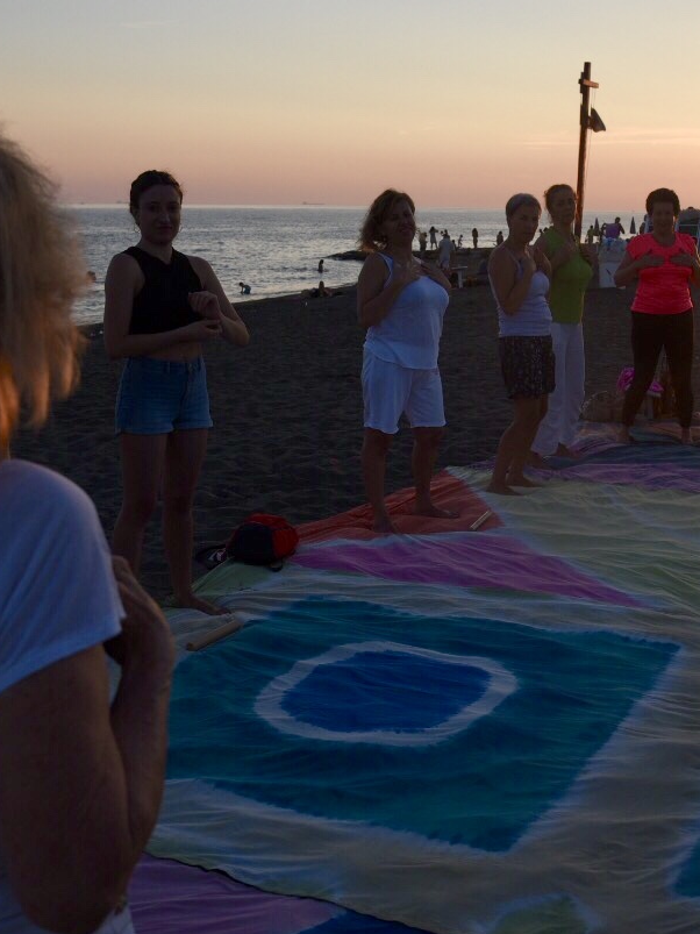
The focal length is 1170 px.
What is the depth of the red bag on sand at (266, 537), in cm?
580.5
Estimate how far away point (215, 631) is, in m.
4.820
